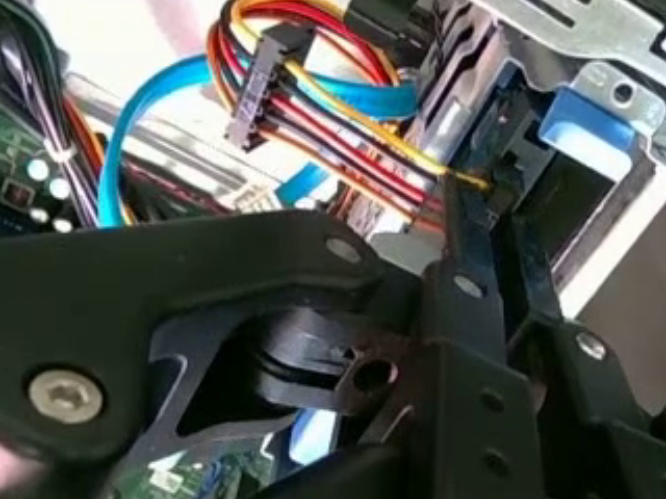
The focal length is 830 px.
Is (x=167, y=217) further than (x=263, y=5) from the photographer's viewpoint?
Yes

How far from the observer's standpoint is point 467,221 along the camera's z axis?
13.6 cm

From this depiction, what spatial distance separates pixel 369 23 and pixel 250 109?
3.6cm

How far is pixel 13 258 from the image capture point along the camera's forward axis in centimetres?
8.5

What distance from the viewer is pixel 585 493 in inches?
3.73

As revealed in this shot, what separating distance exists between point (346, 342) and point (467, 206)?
43mm

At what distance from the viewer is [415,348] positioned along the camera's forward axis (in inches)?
4.07

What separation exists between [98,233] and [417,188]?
0.247 feet

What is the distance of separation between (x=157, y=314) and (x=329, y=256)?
0.03m

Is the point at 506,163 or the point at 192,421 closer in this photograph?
the point at 192,421

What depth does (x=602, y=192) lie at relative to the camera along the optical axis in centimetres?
15.5

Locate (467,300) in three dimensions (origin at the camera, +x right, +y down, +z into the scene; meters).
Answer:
(0.019, 0.007, 0.113)

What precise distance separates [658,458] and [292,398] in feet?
0.16

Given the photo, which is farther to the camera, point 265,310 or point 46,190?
point 46,190

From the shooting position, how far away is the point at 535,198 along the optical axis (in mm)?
157

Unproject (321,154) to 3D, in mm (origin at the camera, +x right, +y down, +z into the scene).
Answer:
(-2, -18, 159)

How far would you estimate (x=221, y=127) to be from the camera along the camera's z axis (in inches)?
12.71

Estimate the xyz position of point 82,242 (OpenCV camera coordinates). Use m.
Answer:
(-0.027, -0.001, 0.091)

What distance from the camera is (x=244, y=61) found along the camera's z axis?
6.35 inches

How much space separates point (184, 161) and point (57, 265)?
24.4cm

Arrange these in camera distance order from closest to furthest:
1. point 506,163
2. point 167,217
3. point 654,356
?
point 506,163 → point 654,356 → point 167,217

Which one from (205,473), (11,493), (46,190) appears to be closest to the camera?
(11,493)

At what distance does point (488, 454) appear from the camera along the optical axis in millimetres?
82
